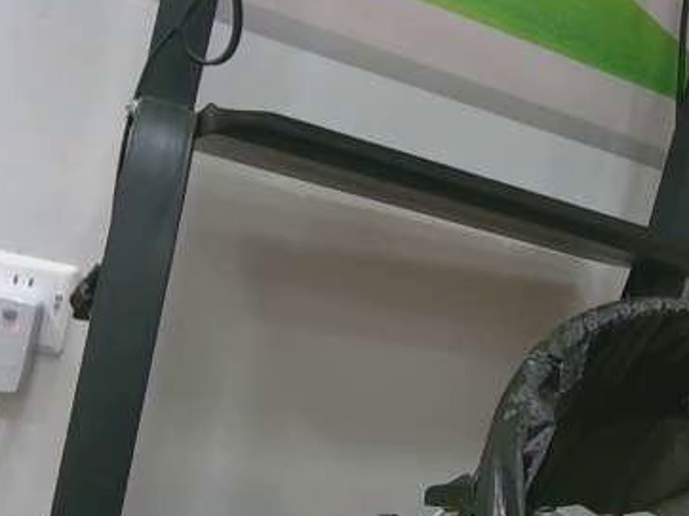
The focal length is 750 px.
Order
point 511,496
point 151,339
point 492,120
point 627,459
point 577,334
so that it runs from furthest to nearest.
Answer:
point 492,120, point 151,339, point 627,459, point 577,334, point 511,496

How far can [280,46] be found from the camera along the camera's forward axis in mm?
775

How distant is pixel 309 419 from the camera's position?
0.818 m

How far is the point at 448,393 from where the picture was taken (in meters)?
0.851

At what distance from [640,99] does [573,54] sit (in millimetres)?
104

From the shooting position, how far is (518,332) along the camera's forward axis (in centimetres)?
86.3

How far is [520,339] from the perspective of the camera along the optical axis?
0.867 m

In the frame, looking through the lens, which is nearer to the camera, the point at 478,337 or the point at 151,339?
the point at 151,339

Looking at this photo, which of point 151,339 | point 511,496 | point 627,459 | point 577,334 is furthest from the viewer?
point 151,339

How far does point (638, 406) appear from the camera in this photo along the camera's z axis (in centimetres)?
27.0

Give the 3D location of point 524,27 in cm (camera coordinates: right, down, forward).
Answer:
(19.8, -25.3, 82.9)

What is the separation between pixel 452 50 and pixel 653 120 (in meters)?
0.270

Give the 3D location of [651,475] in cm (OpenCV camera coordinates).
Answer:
(12.0, 8.5, 27.4)

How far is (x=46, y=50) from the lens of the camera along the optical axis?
2.393 ft

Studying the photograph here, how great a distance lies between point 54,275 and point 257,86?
26.4 centimetres

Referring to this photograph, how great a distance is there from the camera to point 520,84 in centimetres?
83.4

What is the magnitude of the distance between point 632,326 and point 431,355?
1.958 feet

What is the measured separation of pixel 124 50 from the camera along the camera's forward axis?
744 mm

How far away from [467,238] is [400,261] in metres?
0.082

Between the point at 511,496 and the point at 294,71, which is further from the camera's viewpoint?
the point at 294,71

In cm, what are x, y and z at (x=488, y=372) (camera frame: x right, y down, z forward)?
(16.8, 13.4, 86.0)

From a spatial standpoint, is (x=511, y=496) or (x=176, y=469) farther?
(x=176, y=469)

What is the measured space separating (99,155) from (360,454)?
1.338 feet
